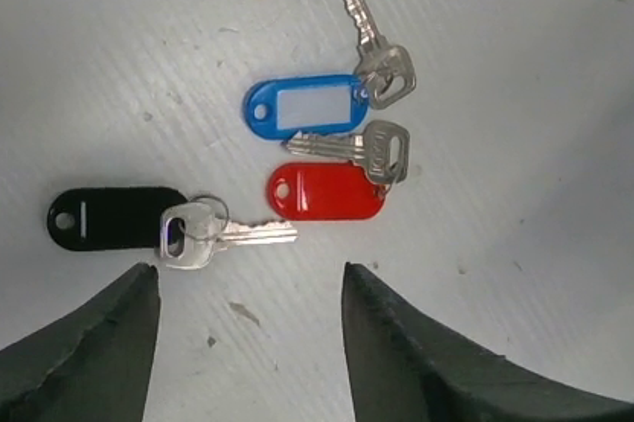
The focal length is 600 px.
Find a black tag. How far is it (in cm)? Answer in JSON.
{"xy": [90, 220], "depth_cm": 20.3}
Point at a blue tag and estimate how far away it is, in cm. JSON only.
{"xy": [270, 101], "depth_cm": 21.6}
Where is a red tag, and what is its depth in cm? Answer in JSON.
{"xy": [304, 189], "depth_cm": 22.6}
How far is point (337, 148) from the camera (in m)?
0.228
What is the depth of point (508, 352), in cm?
27.1
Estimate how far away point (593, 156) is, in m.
0.271
